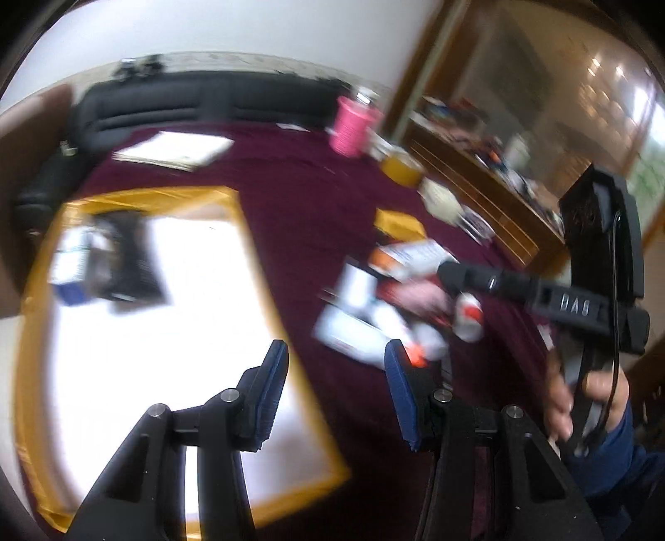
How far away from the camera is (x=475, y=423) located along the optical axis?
62 millimetres

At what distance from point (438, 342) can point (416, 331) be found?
3.4cm

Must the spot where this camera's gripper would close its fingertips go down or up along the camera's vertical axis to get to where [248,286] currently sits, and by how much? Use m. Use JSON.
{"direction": "up", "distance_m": 0.030}

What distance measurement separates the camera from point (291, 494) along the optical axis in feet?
0.440

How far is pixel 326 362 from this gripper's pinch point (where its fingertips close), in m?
0.097

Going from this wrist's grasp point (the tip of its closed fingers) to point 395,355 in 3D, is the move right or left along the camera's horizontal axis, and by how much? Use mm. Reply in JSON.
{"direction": "right", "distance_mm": 26}

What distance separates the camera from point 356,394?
0.207 meters

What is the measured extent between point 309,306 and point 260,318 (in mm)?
52

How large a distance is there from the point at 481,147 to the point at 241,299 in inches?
54.15

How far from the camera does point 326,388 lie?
0.667ft

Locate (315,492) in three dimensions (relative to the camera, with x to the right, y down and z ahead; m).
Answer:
(-0.013, 0.154, 0.140)

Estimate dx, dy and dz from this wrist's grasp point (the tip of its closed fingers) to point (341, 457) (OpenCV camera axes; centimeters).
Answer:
(0.7, 10.2, 3.5)

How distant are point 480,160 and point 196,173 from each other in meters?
1.257

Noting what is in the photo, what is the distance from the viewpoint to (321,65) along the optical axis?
1251 mm

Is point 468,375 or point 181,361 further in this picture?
point 468,375

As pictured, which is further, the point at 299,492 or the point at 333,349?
the point at 333,349

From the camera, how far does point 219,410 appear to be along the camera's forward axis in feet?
0.218

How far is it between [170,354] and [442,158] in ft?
4.737

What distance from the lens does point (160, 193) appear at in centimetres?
23.4

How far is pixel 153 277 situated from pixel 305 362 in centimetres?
15.7

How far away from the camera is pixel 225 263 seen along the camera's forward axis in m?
0.255

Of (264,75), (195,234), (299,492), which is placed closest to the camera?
(299,492)

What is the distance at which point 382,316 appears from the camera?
24.4 cm

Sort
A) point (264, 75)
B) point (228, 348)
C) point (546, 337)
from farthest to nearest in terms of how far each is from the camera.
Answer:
point (264, 75)
point (546, 337)
point (228, 348)

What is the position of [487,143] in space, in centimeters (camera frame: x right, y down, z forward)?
(79.8, -71.2, 100.1)

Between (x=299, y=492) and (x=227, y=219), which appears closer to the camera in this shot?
(x=299, y=492)

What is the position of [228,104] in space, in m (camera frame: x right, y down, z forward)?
(-0.565, -0.955, 1.051)
